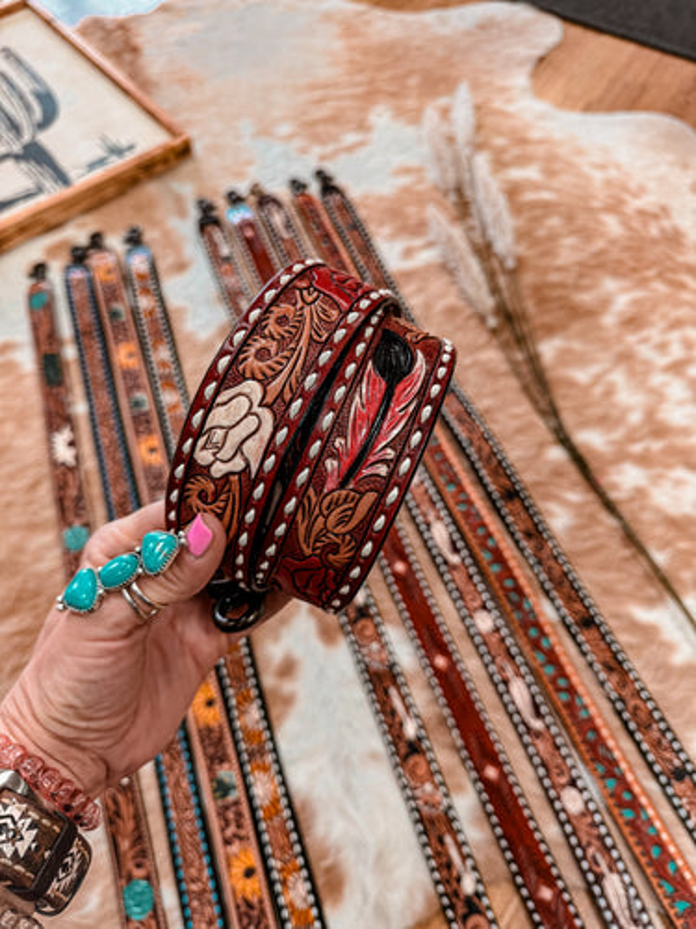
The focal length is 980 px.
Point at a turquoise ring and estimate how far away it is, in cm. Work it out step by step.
Position in the image: (121, 571)
Opposite edges: (58, 608), (184, 536)
Span in the image = sqrt((184 - 58)^2 + (608 - 536)^2) = 145 px
Physical span: about 5.5 cm
Distance from the camera = focal length * physical span / span in the image = 980 * 5.5 / 145 = 37.2 cm
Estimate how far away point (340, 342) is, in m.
0.378
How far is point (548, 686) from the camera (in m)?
0.512
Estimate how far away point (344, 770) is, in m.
0.492
